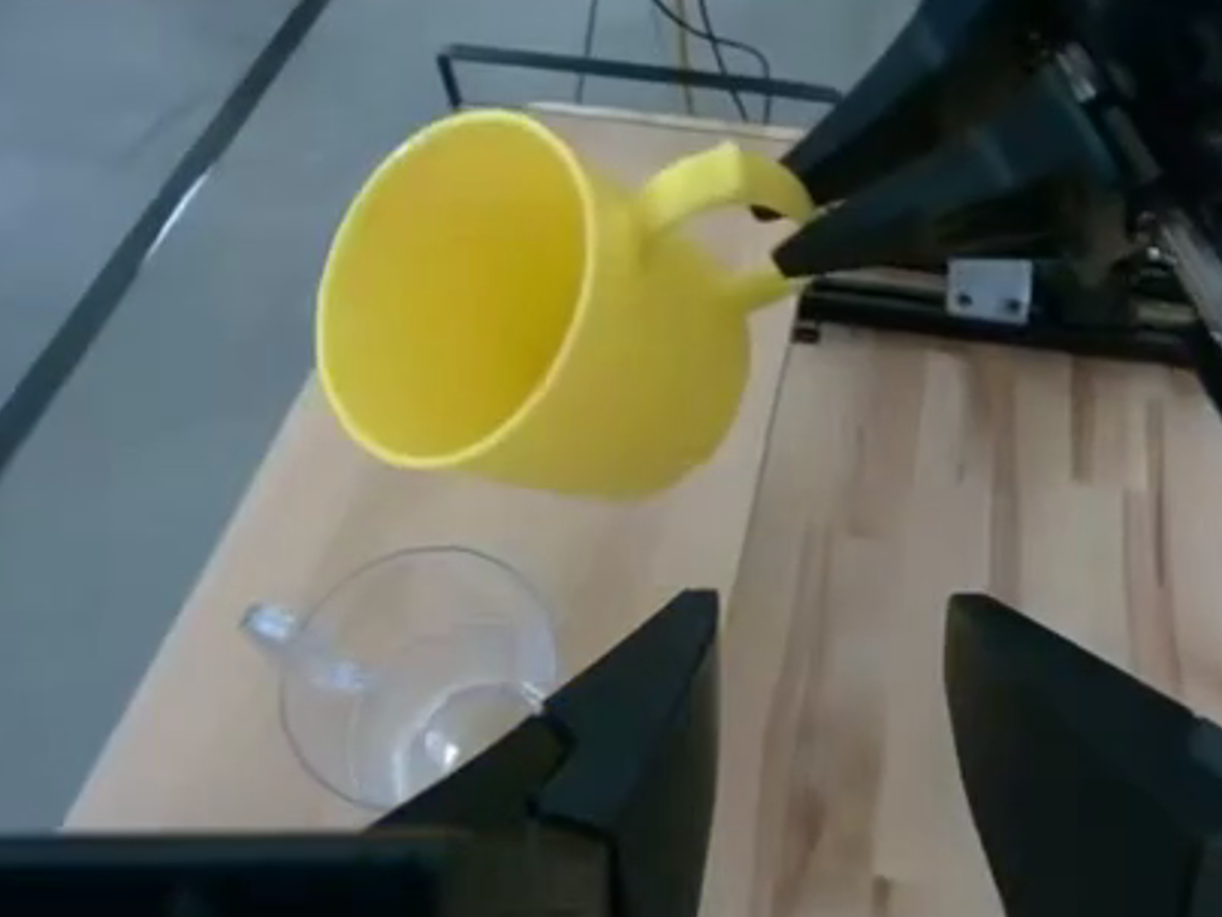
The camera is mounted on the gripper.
Query: The yellow mug is how far from the camera?
Result: roughly 26.2 centimeters
Query: For a two-finger grasp, how wide is the yellow mug?
Result: roughly 10.4 centimeters
